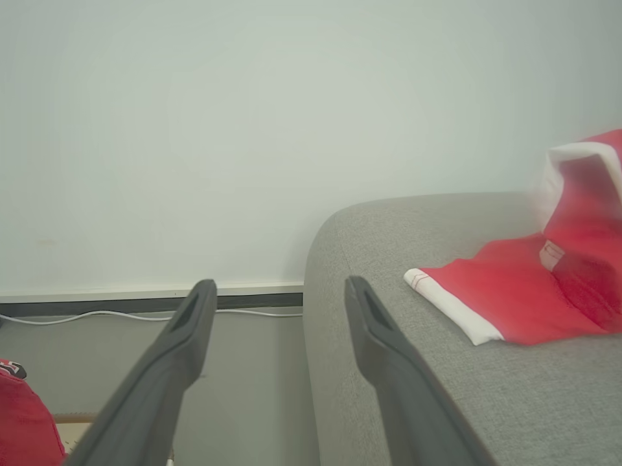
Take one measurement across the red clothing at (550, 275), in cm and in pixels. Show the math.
Physical size ≈ 12.5 cm
Endpoints: (546, 167), (553, 339)
Size in the image = √((553 − 546)² + (339 − 167)²) = 172 px
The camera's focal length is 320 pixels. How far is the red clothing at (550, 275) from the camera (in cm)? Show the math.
Distance from the camera = focal length × physical size / size in the image = 320 × 12.5 / 172 = 23.3 cm
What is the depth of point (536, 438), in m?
0.181
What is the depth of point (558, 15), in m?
0.479
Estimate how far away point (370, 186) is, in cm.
65.3
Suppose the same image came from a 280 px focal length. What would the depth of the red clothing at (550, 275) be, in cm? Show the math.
Distance from the camera = focal length × physical size / size in the image = 280 × 12.5 / 172 = 20.3 cm
